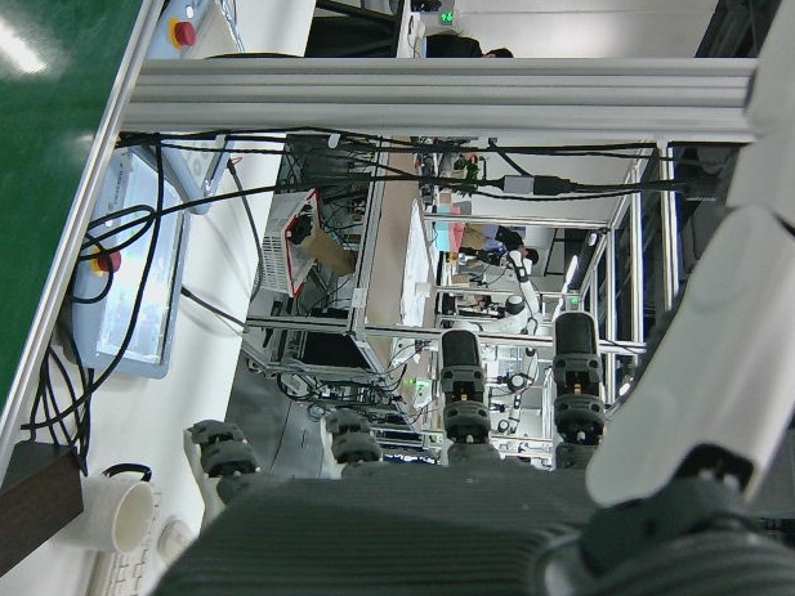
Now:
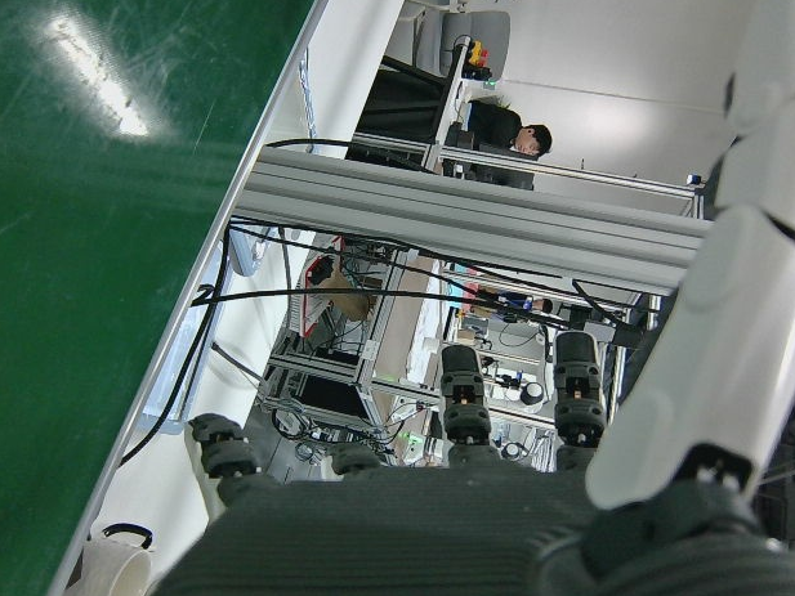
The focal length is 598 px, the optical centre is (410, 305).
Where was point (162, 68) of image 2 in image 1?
out of view
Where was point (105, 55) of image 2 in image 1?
out of view
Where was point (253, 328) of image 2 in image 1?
[225, 275]
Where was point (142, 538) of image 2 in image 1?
[141, 474]
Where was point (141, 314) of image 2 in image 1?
[37, 183]
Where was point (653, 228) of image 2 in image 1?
[558, 74]
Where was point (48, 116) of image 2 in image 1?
out of view
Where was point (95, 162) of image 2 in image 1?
out of view
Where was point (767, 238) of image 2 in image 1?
moved
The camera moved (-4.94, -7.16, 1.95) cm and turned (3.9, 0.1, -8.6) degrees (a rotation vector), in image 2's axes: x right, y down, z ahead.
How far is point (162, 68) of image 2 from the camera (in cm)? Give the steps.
Same point in image 1: out of view, so can't triangulate
Depth by eye ≈ 25.8 cm
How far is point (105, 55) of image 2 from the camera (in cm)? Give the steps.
Same point in image 1: out of view, so can't triangulate
Depth by eye ≈ 22.3 cm
